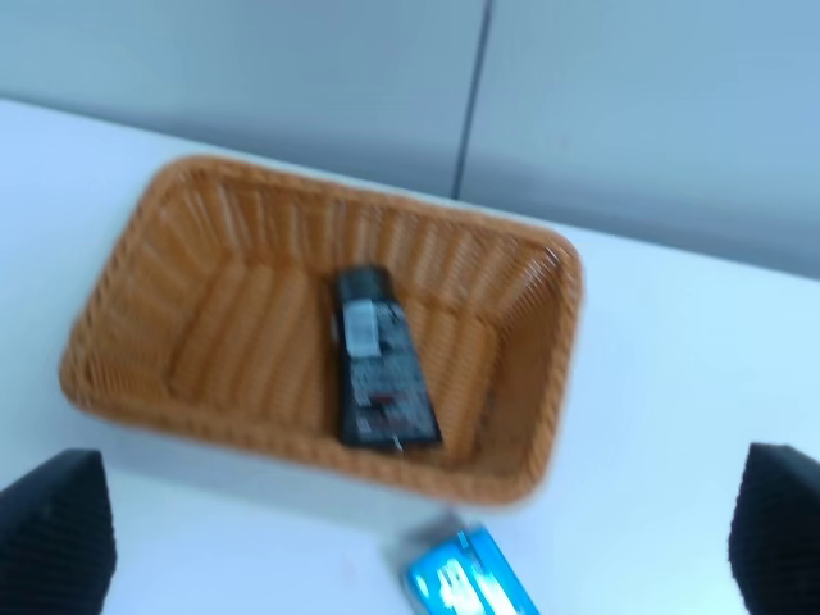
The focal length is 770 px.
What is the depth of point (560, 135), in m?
0.573
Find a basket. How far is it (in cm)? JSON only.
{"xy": [142, 295], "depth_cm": 51.4}
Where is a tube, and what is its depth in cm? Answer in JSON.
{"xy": [378, 360], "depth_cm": 50.3}
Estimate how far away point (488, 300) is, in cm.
55.3
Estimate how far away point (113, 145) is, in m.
0.635
